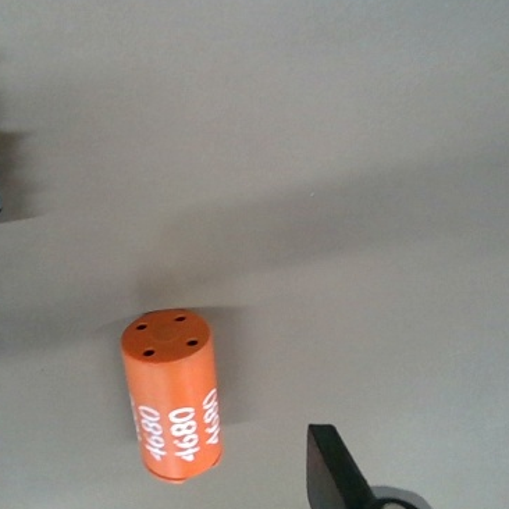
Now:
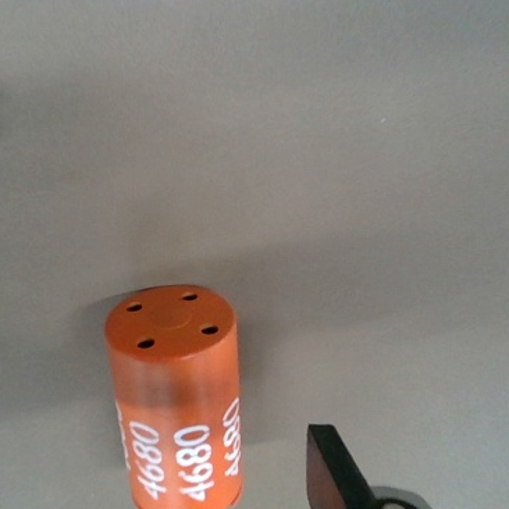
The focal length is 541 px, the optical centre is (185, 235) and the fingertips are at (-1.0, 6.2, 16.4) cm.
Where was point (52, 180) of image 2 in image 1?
[83, 240]
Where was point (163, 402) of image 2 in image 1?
[161, 392]
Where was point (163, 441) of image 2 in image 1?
[162, 419]
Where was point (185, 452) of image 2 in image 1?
[177, 426]
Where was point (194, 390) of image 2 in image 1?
[183, 383]
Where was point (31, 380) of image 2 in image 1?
[67, 377]
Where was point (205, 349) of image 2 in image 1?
[189, 356]
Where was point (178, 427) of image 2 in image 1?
[172, 409]
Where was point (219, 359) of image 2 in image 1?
[199, 362]
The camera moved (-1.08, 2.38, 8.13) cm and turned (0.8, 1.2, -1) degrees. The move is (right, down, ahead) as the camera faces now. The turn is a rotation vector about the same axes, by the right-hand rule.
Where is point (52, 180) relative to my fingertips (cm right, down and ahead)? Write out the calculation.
In image 1: (83, 240)
Lens distortion: small
Corrected for the turn = (83, 240) rotated by (-0.8, -1.2, 1) degrees = (71, 246)
Parallax in y = 246 - 180 = 66 px
Pixels from centre = 246 - 235 = 11 px
Depth = (focal length * move down - pixels from centre * move ahead) / parallax = (541 * 2.38 - 11 * 8.13) / 66 = (1287.58 - 89.43) / 66 = 1198.15 / 66 = 18.2 cm
Right of the camera = (x - centre x) * depth / focal length = (52 - 185) * 18.2 / 541 = -4.5 cm
Down from the camera = (y - centre y) * depth / focal length = (180 - 235) * 18.2 / 541 = -1.9 cm
Offset = (right, down, depth) - fingertips = (-4.5, -1.9, 18.2) - (-1.0, 6.2, 16.4) = (-3.5, -8.1, 1.8) cm
Is that point where the fingertips would close? no
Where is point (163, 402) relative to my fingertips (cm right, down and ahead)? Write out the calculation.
In image 1: (161, 392)
Lens distortion: small
Corrected for the turn = (161, 392) rotated by (-0.8, -1.2, 1) degrees = (147, 400)
Parallax in x = 147 - 163 = -16 px
Pixels from centre = 147 - 185 = -38 px
Depth = (focal length * move right - pixels from centre * move ahead) / parallax = (541 * (-1.08) - (-38) * 8.13) / (-16) = (-584.28 - (-308.94)) / (-16) = -275.34 / (-16) = 17.2 cm
Right of the camera = (x - centre x) * depth / focal length = (163 - 185) * 17.2 / 541 = -0.7 cm
Down from the camera = (y - centre y) * depth / focal length = (402 - 235) * 17.2 / 541 = 5.3 cm
Offset = (right, down, depth) - fingertips = (-0.7, 5.3, 17.2) - (-1.0, 6.2, 16.4) = (0.3, -0.9, 0.8) cm
Is that point where the fingertips would close? maybe
